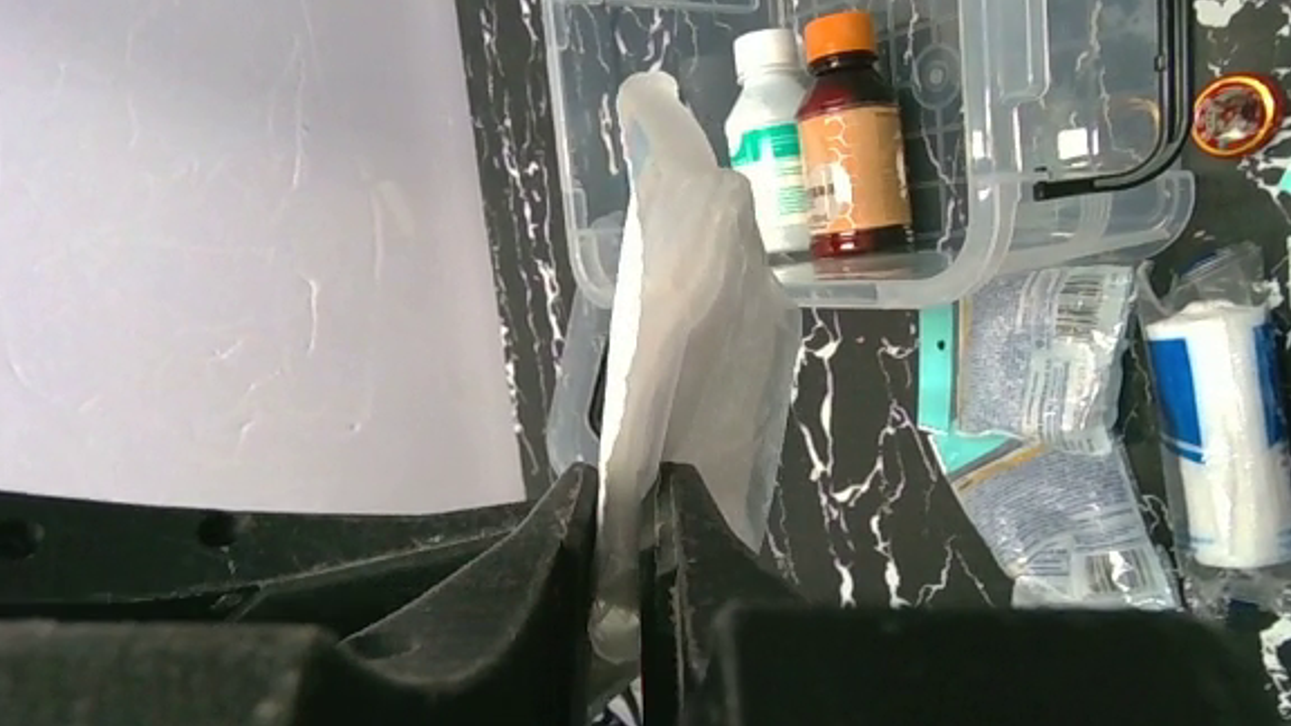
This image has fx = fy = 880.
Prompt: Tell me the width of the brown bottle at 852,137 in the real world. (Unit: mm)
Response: 41 mm

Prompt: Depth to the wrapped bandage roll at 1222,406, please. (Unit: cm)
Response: 26.7 cm

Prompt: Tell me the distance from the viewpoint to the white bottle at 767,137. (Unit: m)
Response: 0.390 m

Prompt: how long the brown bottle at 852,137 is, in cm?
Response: 10.1 cm

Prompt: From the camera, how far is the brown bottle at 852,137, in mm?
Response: 355 mm

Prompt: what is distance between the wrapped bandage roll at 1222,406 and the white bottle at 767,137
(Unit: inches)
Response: 8.3 in

